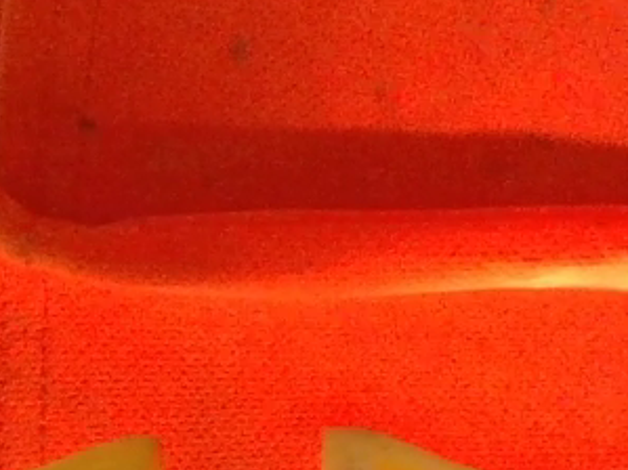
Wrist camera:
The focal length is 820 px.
The distance from the camera to the point at (103, 9) comes out to 0.12 m.
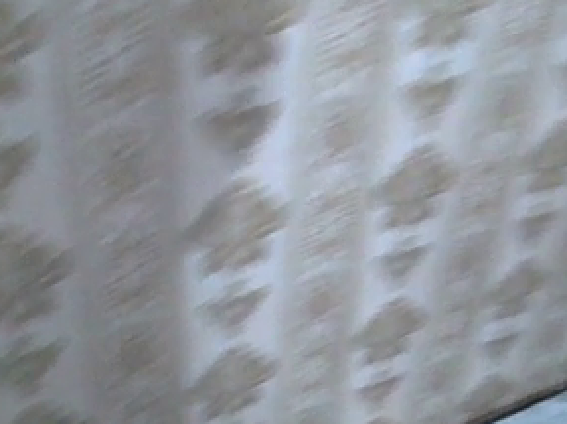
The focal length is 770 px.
The distance from the camera to the point at (552, 38) comes out to 0.55 m.
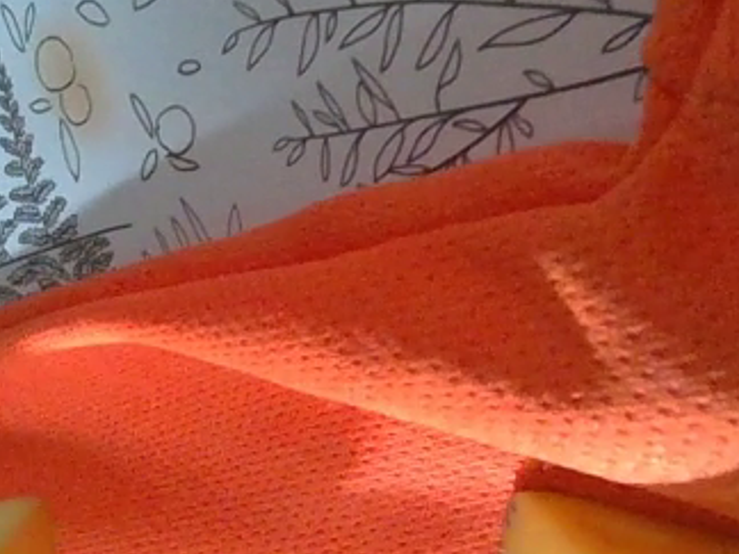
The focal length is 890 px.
The distance from the camera to the point at (372, 137) comes out to 0.09 m.
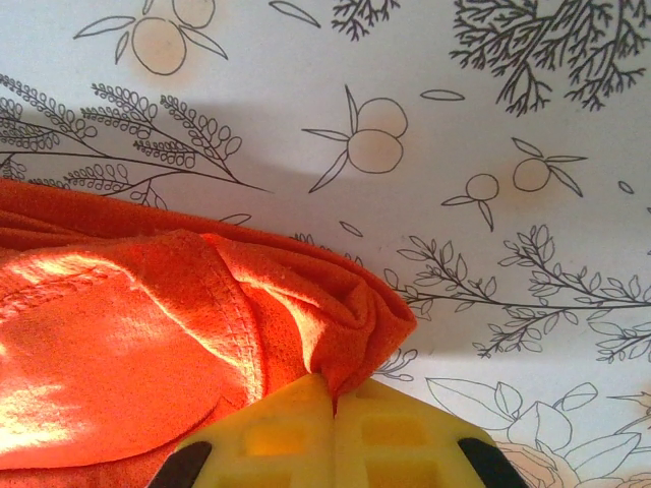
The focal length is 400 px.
The distance from the camera to the point at (513, 297) comes out to 0.09 m.
